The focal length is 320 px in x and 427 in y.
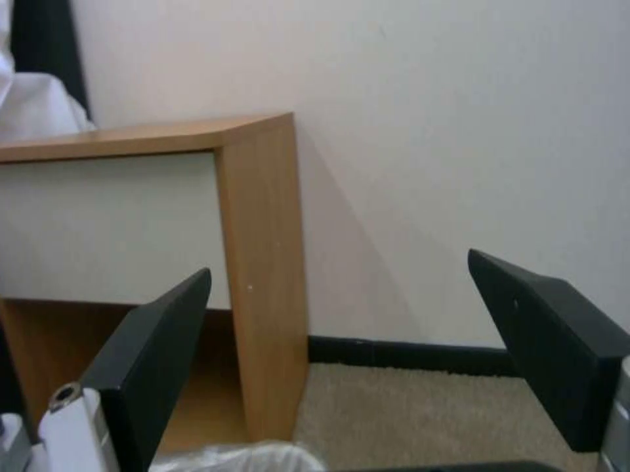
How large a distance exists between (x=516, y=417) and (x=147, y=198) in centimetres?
69.2

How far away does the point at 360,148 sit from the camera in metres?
0.634

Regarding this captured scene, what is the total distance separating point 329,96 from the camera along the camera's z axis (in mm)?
622

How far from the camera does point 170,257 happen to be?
0.387 meters

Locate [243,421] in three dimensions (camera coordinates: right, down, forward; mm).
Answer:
(-121, 230, 528)

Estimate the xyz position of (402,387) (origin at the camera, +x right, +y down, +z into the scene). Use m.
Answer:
(0.187, 0.244, 0.687)

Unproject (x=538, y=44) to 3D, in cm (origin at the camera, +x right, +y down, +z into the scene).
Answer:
(37.9, -24.6, 53.8)

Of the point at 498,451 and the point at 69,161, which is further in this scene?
the point at 498,451

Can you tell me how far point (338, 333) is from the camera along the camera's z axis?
0.745m

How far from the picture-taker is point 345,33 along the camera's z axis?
1.935ft

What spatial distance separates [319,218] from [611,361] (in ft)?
2.031

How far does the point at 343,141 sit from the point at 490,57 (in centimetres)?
28.0

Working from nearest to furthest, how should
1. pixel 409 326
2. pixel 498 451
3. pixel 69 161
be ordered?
pixel 69 161, pixel 498 451, pixel 409 326

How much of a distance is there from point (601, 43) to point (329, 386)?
68.3 cm

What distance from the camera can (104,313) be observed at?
0.616 m

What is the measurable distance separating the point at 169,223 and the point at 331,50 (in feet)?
1.297

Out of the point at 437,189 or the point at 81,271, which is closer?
the point at 81,271

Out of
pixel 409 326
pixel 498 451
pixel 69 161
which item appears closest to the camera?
pixel 69 161

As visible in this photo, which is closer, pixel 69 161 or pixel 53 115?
pixel 69 161

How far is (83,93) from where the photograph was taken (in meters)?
0.706

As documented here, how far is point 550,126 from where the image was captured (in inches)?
22.19

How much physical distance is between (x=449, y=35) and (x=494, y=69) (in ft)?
0.297

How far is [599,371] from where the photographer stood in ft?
0.232
